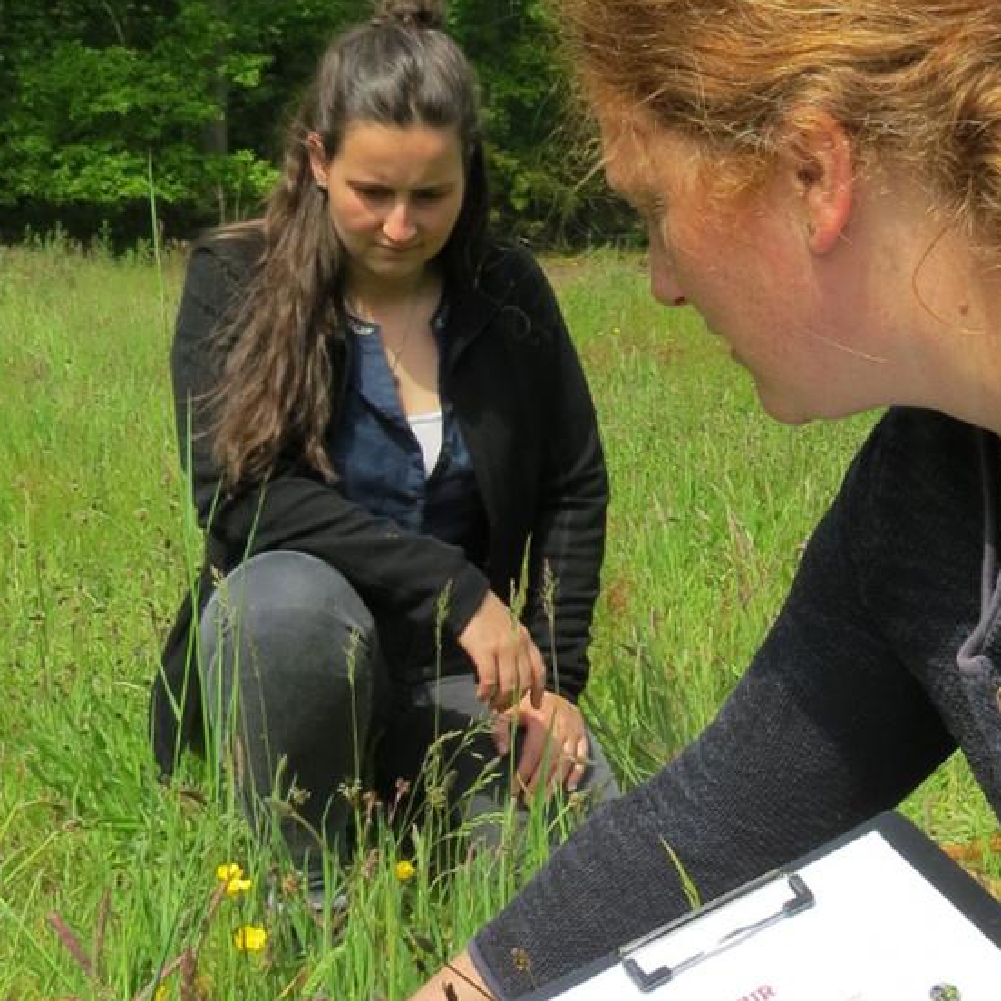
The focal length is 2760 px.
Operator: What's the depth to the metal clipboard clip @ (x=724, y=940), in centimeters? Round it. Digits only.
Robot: 112
